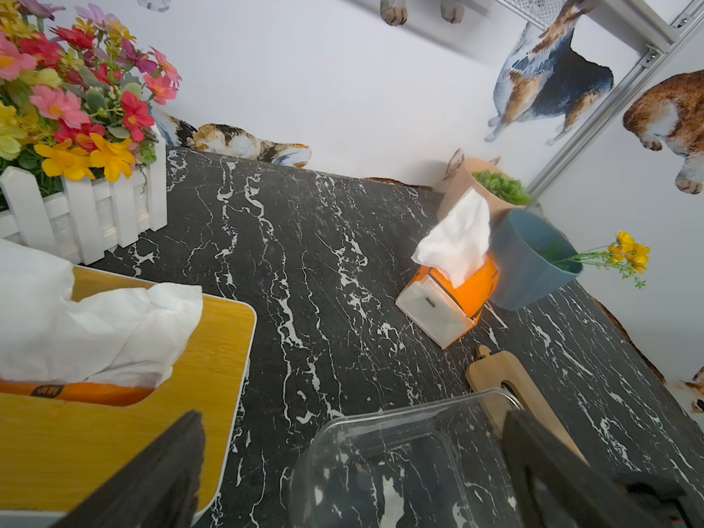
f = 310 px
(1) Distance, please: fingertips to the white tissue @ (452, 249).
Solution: 37.2 cm
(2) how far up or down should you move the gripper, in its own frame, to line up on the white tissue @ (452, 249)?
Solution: down by 10.7 cm
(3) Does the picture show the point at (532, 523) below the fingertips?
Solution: yes
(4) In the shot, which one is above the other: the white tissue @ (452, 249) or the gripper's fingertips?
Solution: the white tissue @ (452, 249)
